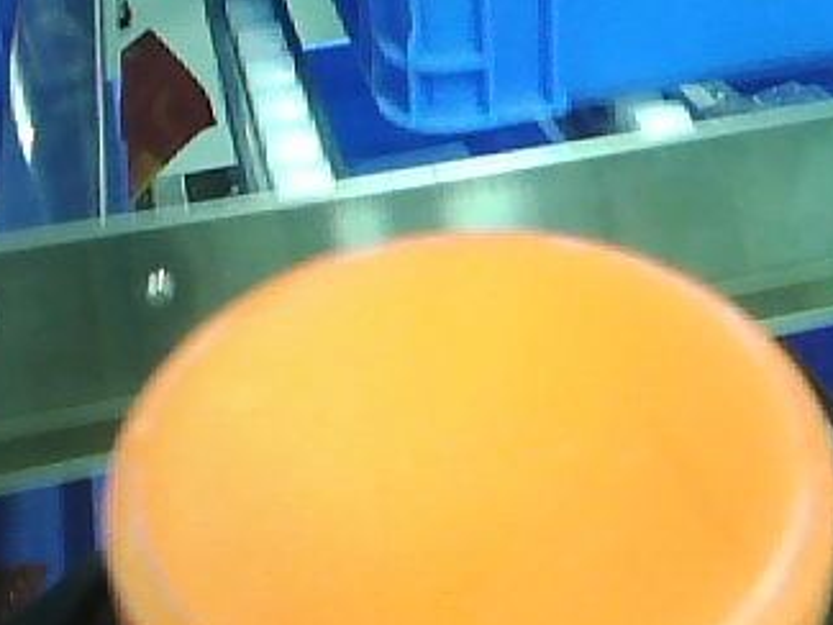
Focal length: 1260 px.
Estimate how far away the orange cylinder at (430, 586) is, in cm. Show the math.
Actual size ≈ 4.3 cm
Edge pixels: (116, 586), (829, 586)
Apparent size = 829 − 116 = 713 px
Distance from the camera = focal length × actual size / apparent size = 1260 × 4.3 / 713 = 7.6 cm
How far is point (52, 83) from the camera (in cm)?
49.6
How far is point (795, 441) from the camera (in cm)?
8.2
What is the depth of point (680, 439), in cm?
8.3
